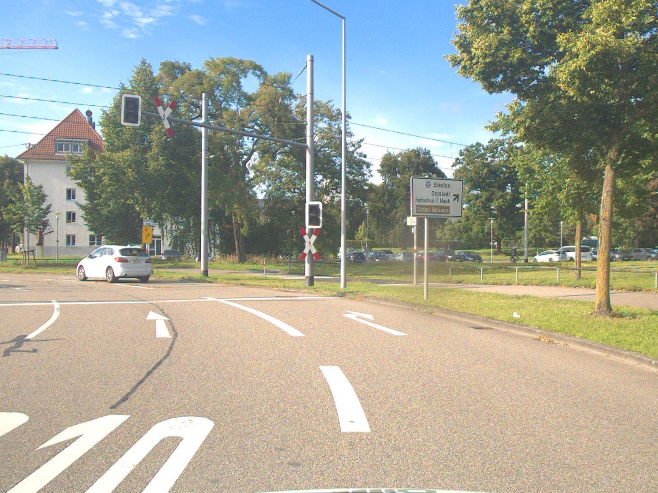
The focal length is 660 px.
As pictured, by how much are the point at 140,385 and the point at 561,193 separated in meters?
22.2

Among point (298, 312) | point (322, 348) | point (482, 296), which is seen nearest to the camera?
point (322, 348)

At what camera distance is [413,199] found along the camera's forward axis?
18911mm

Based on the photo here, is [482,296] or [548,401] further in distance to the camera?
[482,296]

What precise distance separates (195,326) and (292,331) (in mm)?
1969

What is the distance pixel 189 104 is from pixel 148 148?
636cm

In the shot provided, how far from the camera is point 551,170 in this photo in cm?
2586

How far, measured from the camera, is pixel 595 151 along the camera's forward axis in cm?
1593

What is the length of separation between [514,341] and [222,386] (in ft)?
19.3

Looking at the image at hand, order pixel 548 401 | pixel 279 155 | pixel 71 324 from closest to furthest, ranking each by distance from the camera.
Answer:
pixel 548 401
pixel 71 324
pixel 279 155

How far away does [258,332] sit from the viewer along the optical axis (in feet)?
39.3

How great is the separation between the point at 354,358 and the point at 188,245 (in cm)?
4816

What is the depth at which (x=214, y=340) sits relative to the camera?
10.7 m

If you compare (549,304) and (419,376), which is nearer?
(419,376)

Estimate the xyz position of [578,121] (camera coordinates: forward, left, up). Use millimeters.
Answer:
(15581, -5934, 2833)

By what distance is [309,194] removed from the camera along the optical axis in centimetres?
5082

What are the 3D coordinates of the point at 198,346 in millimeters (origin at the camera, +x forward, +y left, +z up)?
(10267, 2003, -1458)

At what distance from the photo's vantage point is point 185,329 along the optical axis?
12.4 metres

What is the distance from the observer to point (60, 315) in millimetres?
14536

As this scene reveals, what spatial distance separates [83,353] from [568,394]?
20.7 feet

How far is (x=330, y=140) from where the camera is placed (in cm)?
5512

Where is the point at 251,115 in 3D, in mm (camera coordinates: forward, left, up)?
(42056, 4900, 7897)

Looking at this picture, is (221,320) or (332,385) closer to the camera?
(332,385)
